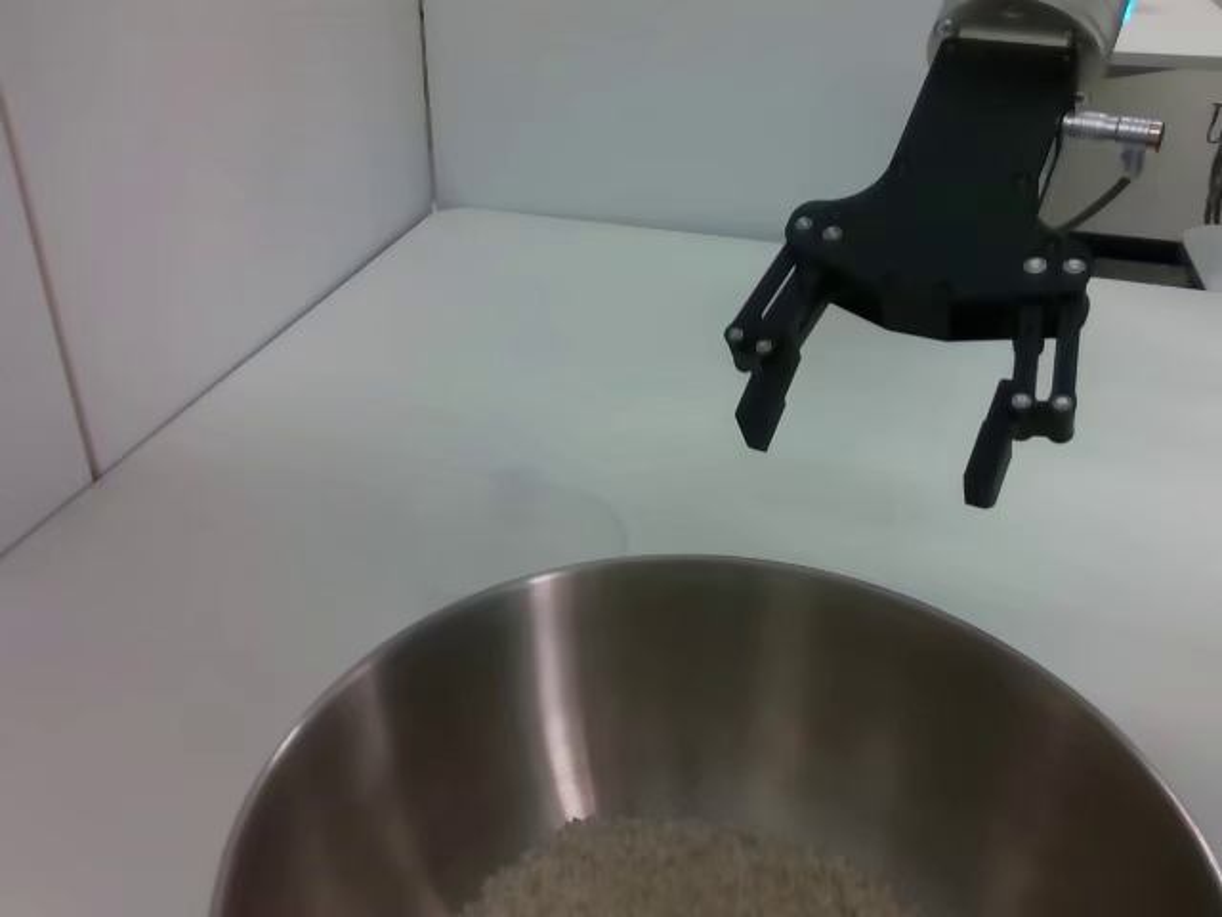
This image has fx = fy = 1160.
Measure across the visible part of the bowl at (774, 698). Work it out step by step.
True size ≈ 20.8 cm
Edges: (289, 737), (1123, 737)
Apparent size = 1123 - 289 = 834 px
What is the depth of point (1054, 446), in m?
0.581
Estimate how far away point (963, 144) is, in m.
0.347
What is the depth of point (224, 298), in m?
0.622
